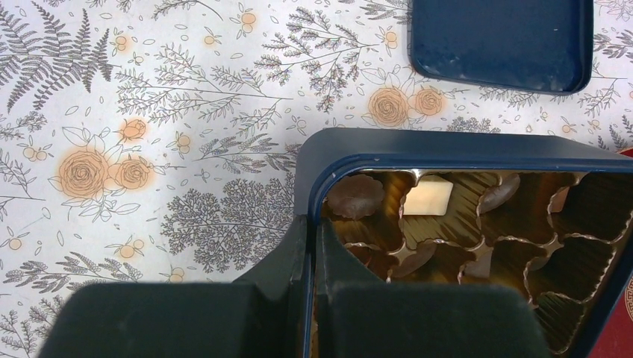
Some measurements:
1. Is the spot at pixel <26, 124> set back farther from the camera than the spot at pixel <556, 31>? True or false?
False.
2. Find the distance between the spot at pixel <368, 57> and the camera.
Approx. 12.2 inches.
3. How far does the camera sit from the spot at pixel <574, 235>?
Approx. 7.0 inches.
